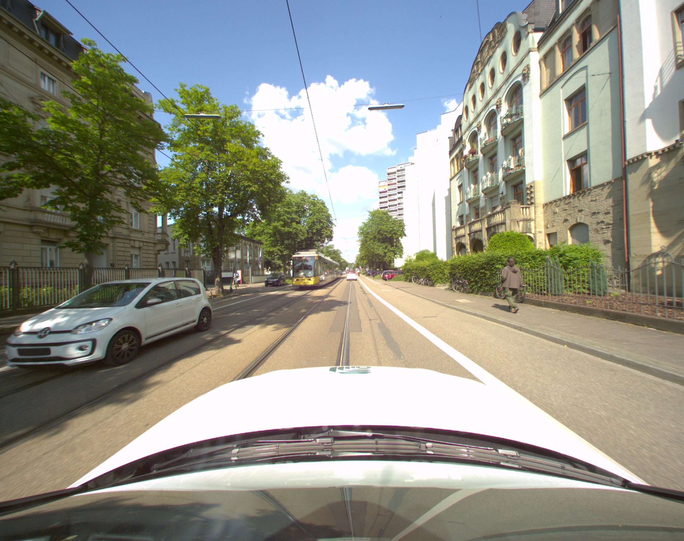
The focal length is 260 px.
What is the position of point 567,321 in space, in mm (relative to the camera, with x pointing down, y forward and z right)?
(1315, 6545, 5636)

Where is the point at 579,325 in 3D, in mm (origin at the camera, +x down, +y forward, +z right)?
(1312, 6030, 5494)

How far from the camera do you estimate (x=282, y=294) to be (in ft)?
60.0

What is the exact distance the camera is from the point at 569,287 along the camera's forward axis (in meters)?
11.4

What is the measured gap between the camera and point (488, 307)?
30.1 feet

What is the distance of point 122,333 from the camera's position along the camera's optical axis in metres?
4.47

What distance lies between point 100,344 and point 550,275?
1333 cm

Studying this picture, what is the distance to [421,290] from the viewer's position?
17882 millimetres

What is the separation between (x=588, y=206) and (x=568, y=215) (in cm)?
126

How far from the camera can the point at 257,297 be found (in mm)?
16772

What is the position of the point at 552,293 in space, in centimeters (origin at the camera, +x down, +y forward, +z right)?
(79, 822, 663)

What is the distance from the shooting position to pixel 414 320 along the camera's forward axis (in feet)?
24.8

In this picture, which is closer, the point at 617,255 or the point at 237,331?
the point at 237,331

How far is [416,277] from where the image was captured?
25.7m

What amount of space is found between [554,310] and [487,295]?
14.0 feet

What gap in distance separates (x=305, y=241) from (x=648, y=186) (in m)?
41.3

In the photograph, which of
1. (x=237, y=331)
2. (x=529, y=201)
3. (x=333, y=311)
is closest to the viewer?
(x=237, y=331)

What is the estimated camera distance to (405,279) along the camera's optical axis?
2847 cm

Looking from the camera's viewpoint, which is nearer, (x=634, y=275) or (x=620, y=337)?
(x=620, y=337)

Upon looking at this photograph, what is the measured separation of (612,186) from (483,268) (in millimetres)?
7082

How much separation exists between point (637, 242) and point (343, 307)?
12.8m

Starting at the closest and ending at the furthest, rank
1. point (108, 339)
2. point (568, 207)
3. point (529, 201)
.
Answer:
point (108, 339) → point (568, 207) → point (529, 201)

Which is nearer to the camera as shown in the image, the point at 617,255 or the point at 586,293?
the point at 586,293
